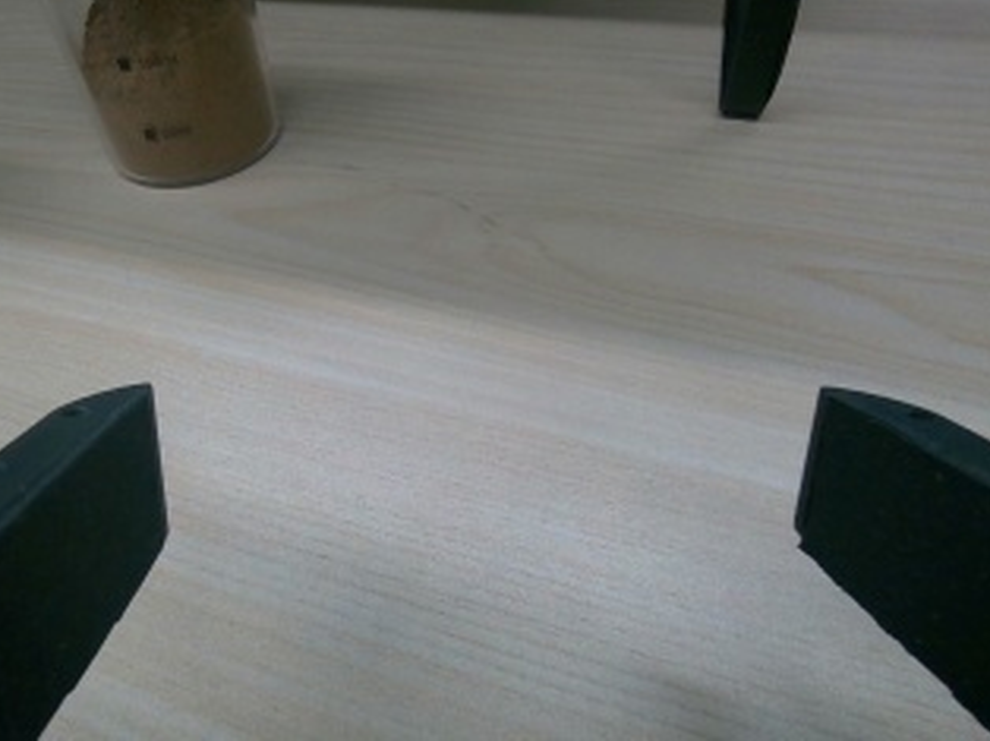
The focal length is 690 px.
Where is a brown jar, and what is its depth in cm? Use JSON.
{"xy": [178, 80], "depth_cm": 31.5}
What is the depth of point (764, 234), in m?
0.285
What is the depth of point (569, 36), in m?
0.441
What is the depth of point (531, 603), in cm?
18.3
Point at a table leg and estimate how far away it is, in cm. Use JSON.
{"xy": [758, 42], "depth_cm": 31.3}
